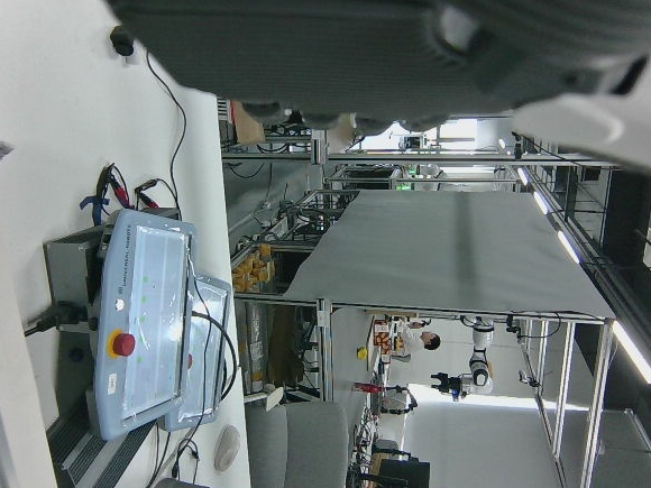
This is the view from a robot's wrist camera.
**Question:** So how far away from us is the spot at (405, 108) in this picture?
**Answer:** Roughly 4.2in.

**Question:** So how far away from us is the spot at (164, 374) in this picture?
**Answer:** Roughly 31.6in.

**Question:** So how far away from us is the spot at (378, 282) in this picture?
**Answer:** Roughly 85.7in.

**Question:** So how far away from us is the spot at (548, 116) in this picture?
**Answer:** Roughly 4.4in.

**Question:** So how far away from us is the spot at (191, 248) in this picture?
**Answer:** Roughly 34.2in.

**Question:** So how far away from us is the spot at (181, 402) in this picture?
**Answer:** Roughly 34.0in.

